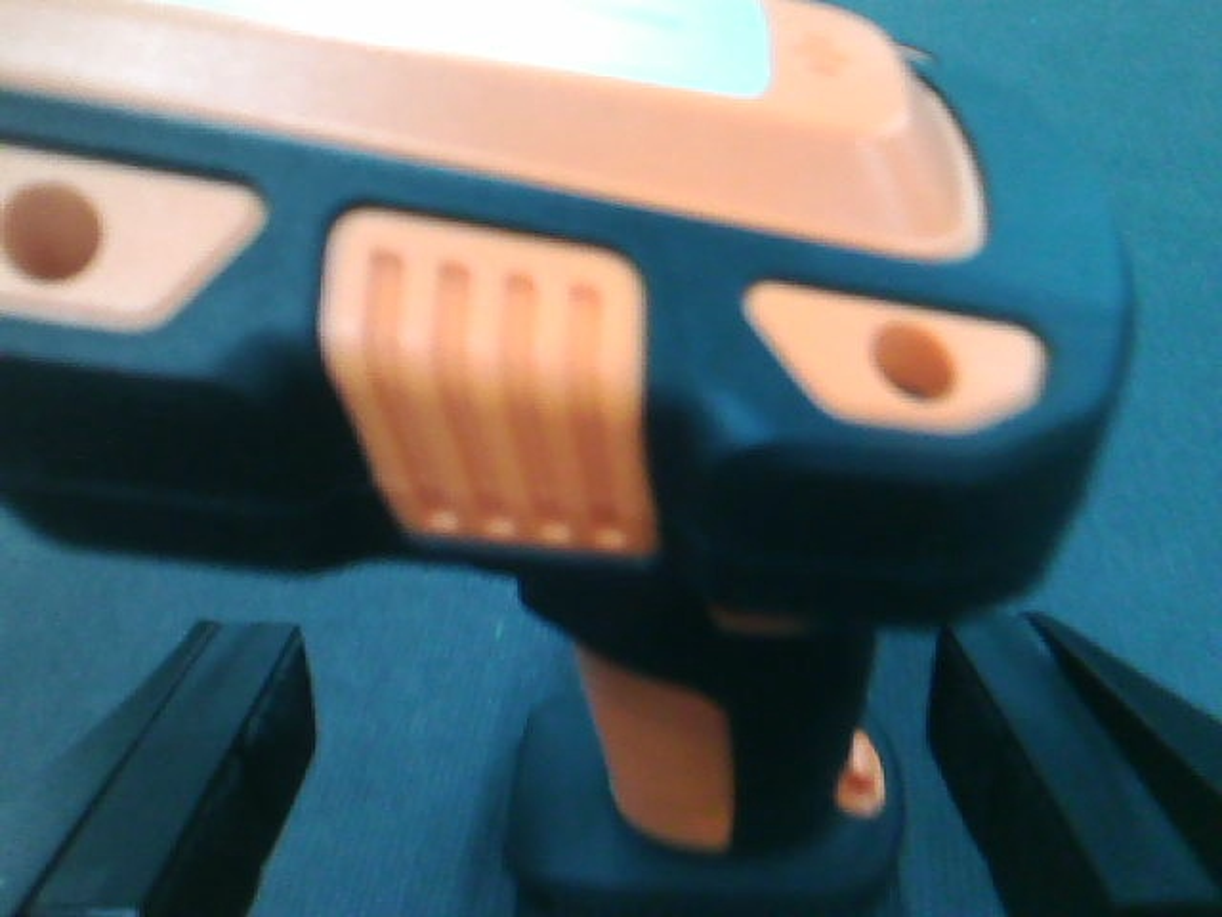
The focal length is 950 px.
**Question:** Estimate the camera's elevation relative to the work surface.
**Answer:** 21.1cm

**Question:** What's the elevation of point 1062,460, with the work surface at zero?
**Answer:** 15.4cm

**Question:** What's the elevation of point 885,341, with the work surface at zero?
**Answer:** 16.0cm

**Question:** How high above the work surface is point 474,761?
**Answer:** 0.0cm

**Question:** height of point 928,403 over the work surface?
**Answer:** 15.8cm

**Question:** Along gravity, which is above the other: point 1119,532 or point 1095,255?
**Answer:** Point 1095,255

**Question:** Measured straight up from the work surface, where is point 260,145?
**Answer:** 17.7cm

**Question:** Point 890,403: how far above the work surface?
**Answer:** 15.9cm

